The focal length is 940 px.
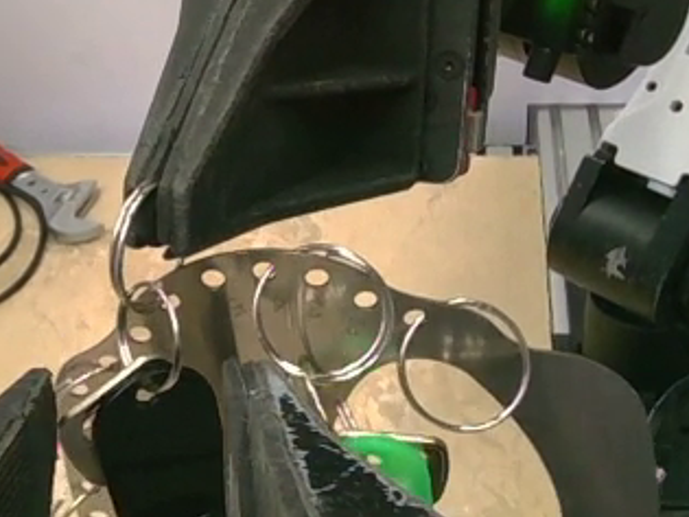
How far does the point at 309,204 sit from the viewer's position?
0.617 feet

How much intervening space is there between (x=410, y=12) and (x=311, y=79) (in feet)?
0.10

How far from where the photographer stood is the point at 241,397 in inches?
5.16

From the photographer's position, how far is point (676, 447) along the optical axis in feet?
1.80

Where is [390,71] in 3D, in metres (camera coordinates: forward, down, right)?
(0.206, -0.040, 0.009)

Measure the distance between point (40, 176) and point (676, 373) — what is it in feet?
1.73

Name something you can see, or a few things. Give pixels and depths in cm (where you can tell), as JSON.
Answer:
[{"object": "green tag", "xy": [394, 461]}, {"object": "black-headed key", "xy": [158, 465], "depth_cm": 14.8}, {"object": "keyring", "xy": [176, 329]}]

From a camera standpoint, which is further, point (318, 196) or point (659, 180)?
point (659, 180)

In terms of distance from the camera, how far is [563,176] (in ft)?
2.48

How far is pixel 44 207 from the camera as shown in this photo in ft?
2.50

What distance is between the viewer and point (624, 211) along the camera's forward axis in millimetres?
497

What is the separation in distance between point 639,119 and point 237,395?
16.11 inches

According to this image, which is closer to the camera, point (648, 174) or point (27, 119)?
point (648, 174)

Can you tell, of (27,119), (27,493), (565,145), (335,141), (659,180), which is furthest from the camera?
(27,119)

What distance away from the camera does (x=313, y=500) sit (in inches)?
3.70

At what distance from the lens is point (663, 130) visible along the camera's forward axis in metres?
0.49

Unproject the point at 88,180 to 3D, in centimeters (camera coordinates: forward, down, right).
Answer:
(78.4, -6.6, -22.1)

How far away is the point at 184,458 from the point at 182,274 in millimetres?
29
